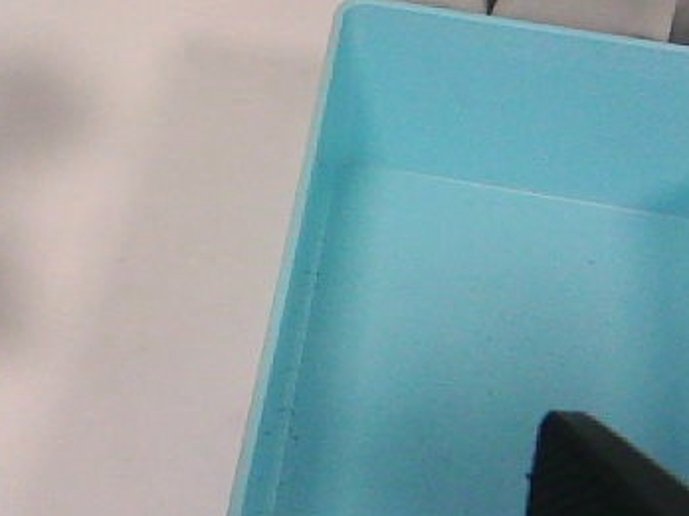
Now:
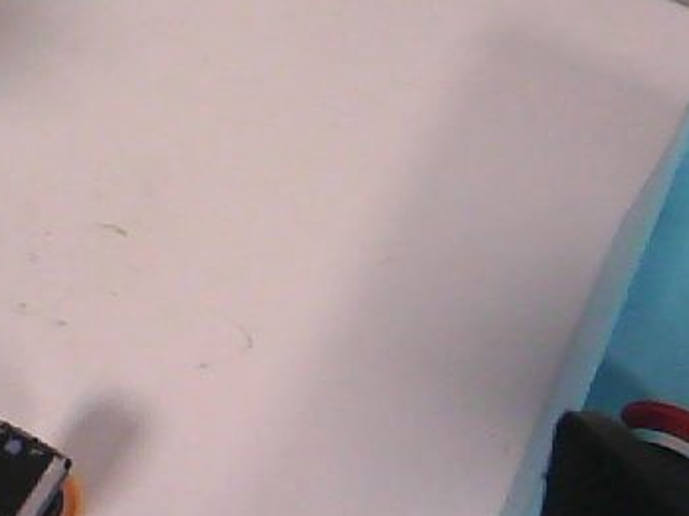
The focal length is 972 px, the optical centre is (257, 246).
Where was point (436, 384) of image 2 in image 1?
[193, 362]
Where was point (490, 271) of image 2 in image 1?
[223, 250]
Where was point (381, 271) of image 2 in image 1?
[119, 274]
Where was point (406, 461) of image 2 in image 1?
[178, 441]
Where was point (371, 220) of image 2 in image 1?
[100, 231]
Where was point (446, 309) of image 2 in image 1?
[189, 293]
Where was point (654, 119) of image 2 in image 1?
hidden
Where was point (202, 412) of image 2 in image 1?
out of view
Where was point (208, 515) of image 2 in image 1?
out of view
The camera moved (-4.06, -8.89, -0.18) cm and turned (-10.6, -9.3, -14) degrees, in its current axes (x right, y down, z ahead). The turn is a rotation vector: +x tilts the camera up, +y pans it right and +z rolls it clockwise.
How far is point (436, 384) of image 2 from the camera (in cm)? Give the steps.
In image 1: (193, 362)
Lens distortion: small
Without the rotation = (193, 362) rotated by (10.6, 9.3, 14) degrees = (346, 183)
Shift in y = 183 - 384 = -201 px
Pixels from centre = 183 - 246 = -63 px
Depth = (focal length × move down - pixels from centre × move ahead) / shift = (972 × (-8.89) - (-63) × (-0.18)) / (-201) = (-8641.08 - 11.34) / (-201) = -8652.42 / (-201) = 43.0 cm
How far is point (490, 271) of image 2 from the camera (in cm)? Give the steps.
In image 1: (223, 250)
Lens distortion: small
Without the rotation = (223, 250) rotated by (10.6, 9.3, 14) degrees = (403, 80)
Shift in y = 80 - 271 = -191 px
Pixels from centre = 80 - 246 = -166 px
Depth = (focal length × move down - pixels from centre × move ahead) / shift = (972 × (-8.89) - (-166) × (-0.18)) / (-191) = (-8641.08 - 29.88) / (-191) = -8670.96 / (-191) = 45.4 cm
